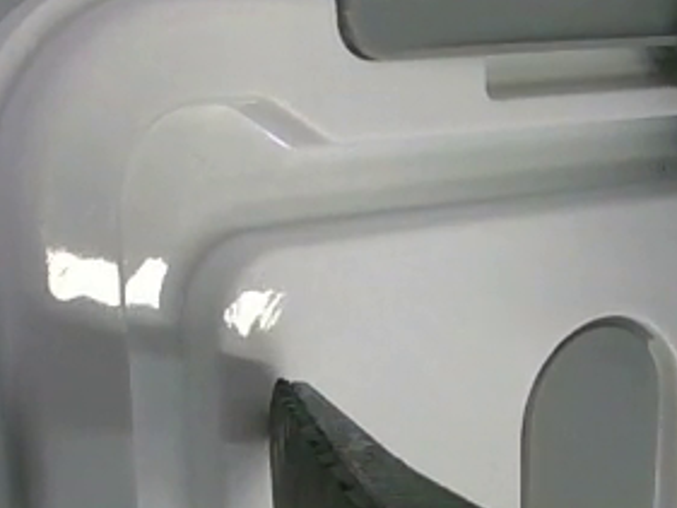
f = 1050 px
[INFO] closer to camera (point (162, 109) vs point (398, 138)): Point (162, 109)
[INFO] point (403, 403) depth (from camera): 166 millimetres
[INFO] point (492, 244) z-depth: 170 millimetres
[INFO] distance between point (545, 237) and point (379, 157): 35 millimetres
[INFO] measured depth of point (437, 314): 167 millimetres
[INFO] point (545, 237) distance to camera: 176 millimetres
